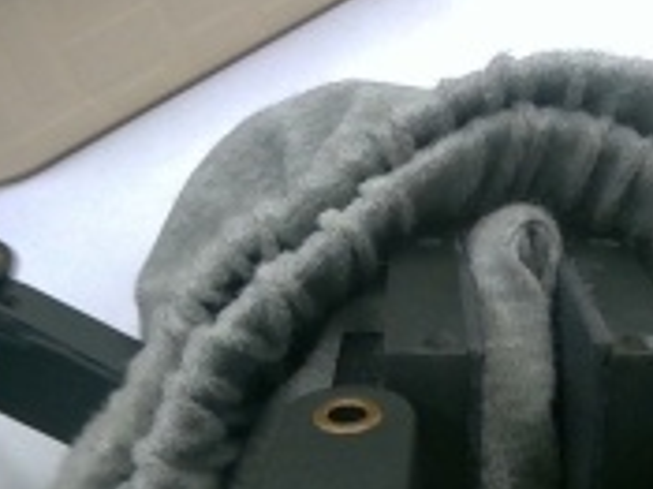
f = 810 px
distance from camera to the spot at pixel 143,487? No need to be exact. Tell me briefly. The camera is 10 centimeters from the spot at pixel 143,487.
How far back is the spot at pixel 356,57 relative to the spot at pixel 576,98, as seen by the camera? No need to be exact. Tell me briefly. It's 25 centimeters deeper.
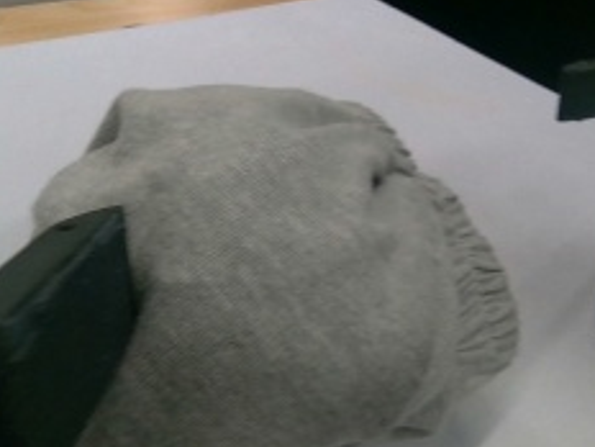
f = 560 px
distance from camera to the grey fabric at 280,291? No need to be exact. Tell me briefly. The camera is 9 centimeters from the grey fabric at 280,291.
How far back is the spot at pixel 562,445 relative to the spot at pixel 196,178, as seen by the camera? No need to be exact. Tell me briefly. It's 12 centimeters deeper.
